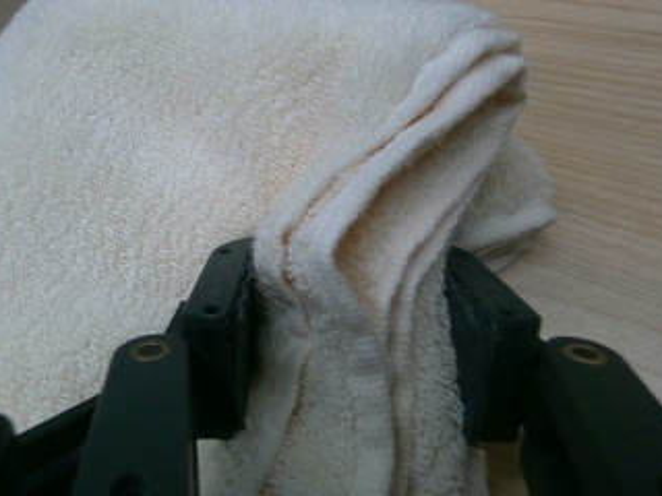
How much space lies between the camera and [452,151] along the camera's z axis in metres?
0.08

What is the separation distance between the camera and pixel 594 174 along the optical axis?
11.4 centimetres

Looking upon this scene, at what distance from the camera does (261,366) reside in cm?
8.1

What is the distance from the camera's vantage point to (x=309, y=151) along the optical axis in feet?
0.26

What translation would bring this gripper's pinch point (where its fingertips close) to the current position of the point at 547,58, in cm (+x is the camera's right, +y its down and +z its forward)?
(6.0, -6.2, 1.8)

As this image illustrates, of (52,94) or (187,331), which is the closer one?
(187,331)

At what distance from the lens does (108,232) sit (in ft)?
0.27

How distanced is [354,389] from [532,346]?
0.03 m

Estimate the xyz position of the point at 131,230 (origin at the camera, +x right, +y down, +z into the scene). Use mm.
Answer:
(-38, -3, 82)

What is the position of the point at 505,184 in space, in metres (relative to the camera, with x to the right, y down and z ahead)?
(0.034, -0.012, 0.092)

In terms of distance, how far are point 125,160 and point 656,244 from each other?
11.5 centimetres

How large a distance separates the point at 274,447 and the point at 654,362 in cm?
7.8

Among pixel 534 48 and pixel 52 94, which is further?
pixel 534 48

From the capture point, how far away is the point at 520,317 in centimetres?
6.7

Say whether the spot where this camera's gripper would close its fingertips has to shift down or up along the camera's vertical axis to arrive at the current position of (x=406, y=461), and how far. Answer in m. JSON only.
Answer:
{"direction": "down", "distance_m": 0.027}

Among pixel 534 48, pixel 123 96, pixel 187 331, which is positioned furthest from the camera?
pixel 534 48

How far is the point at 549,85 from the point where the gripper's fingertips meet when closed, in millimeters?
80

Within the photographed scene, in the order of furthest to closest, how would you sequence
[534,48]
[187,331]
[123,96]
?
[534,48]
[123,96]
[187,331]

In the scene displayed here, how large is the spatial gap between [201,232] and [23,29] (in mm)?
74

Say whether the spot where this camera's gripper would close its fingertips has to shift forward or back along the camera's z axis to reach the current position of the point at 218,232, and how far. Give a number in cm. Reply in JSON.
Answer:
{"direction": "back", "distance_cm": 3.2}

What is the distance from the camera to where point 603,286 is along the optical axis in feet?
0.34

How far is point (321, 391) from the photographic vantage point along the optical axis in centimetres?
7.6

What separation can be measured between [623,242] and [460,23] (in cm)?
6.4

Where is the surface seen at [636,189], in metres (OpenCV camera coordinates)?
(0.071, -0.014, 0.110)

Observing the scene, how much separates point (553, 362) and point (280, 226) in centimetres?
4.5

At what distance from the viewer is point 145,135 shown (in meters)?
0.09
